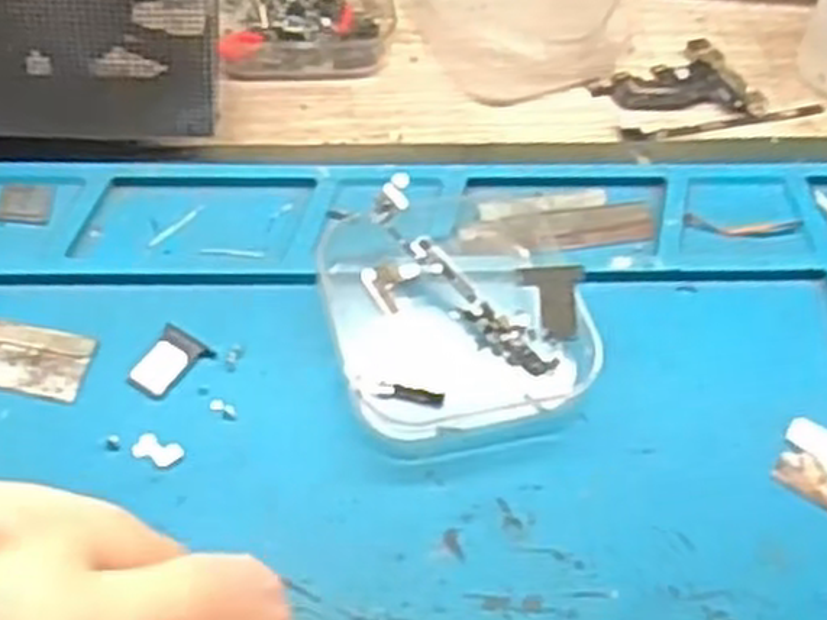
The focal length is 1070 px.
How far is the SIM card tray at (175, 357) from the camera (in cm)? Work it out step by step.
Edges: (193, 336), (145, 395)
Real span ≈ 1.9 cm
Span in the image = √((193 − 145)² + (395 − 336)²) = 76 px
Depth = focal length × real span ÷ span in the image = 1070 × 1.9 ÷ 76 = 26.8 cm
